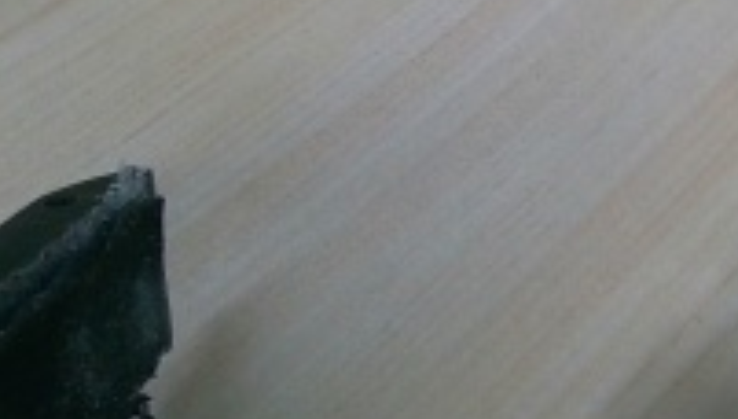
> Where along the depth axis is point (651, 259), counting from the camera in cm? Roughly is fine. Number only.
12
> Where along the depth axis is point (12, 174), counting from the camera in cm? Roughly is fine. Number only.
12
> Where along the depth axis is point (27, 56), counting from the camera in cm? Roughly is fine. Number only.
13
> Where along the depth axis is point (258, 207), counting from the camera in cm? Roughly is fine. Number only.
12
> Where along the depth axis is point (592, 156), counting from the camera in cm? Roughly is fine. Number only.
12
